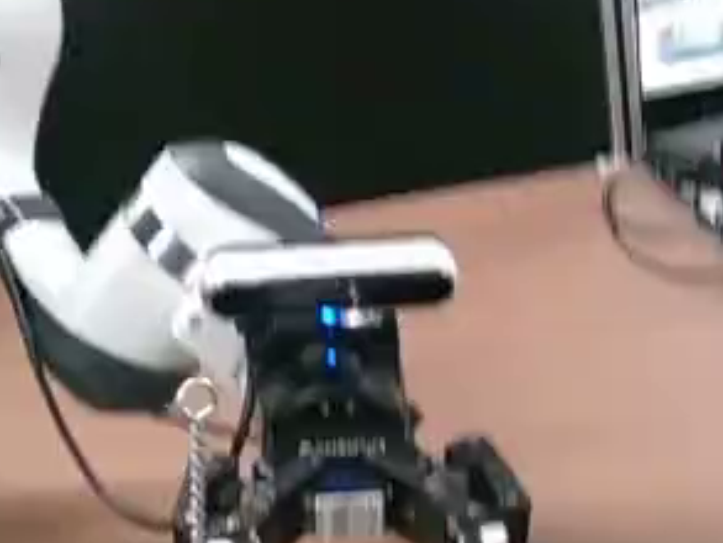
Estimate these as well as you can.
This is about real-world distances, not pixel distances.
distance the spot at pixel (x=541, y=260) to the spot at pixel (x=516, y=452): 450 mm
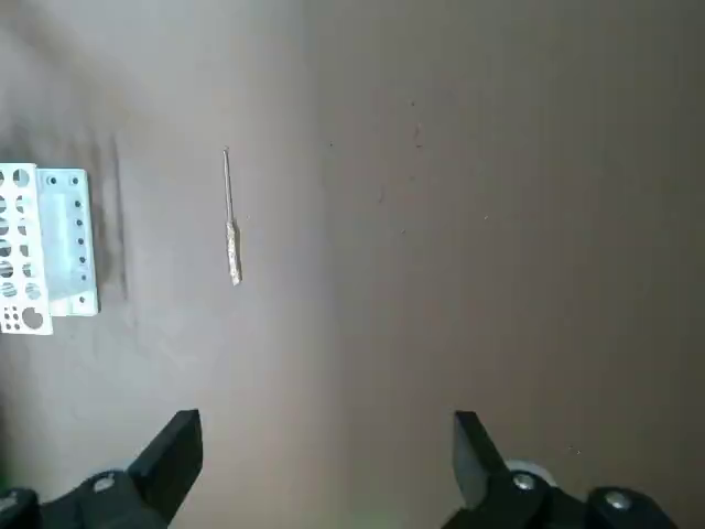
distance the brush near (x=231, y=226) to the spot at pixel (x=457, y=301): 338 mm
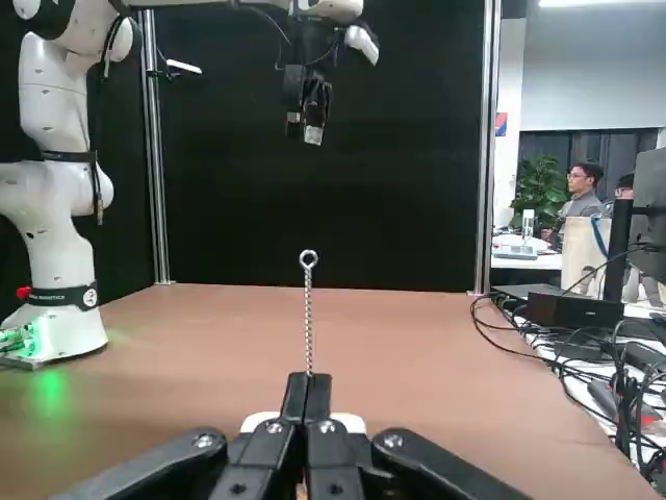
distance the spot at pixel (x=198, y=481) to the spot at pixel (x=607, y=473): 592 mm
